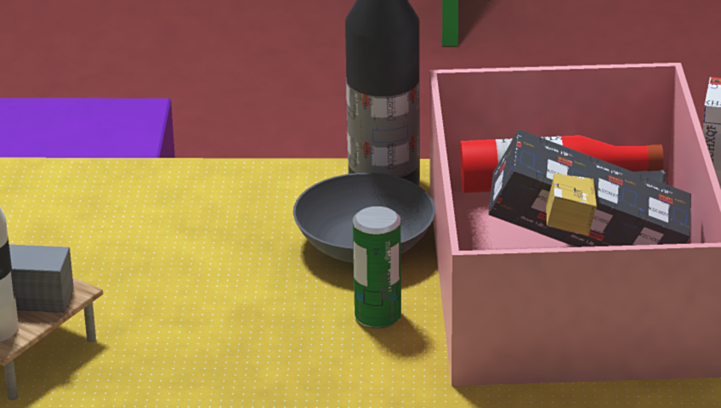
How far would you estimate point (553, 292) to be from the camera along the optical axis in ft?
7.95

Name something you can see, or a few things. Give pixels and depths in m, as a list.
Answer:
- can (377,267): 2.529 m
- box (616,195): 2.523 m

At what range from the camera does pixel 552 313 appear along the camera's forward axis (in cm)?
243.8

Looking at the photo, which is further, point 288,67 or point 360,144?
point 288,67

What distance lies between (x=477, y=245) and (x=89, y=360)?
1.604 feet

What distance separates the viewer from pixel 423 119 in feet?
15.36

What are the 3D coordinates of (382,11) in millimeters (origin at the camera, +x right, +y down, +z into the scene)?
(25, -224, 2667)

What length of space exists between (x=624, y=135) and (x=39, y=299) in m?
0.75

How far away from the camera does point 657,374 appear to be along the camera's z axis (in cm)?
248.5

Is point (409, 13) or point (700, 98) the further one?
point (700, 98)

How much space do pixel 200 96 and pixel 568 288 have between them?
2440 millimetres

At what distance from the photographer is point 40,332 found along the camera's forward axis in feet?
8.11

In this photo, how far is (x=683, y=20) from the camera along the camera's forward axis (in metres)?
5.03

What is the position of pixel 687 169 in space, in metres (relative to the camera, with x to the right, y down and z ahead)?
(0.380, -0.040, 2.667)

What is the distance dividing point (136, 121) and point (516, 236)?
1557 millimetres

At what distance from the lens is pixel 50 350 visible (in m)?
2.55

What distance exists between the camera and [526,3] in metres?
5.11

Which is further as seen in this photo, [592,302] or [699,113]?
[699,113]
